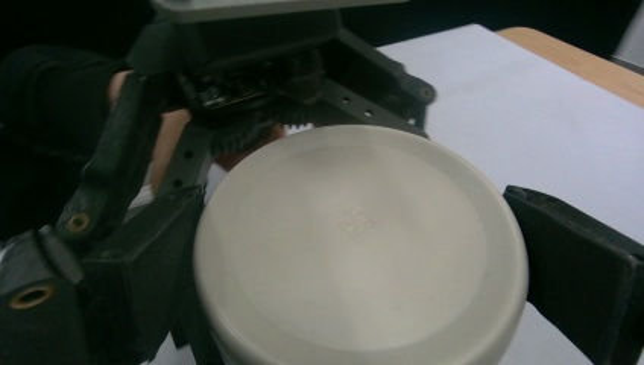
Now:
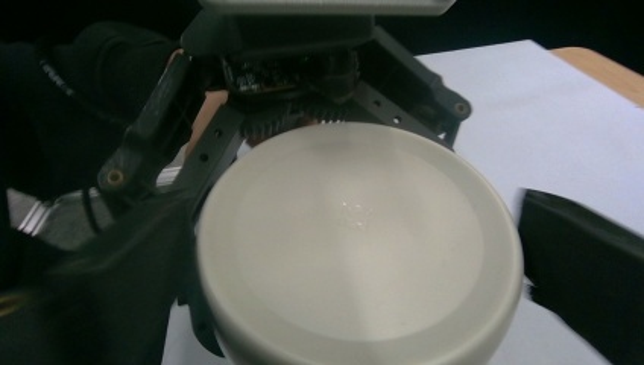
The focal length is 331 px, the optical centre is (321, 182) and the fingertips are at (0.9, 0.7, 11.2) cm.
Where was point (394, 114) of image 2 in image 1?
[365, 108]
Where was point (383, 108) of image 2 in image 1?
[353, 104]
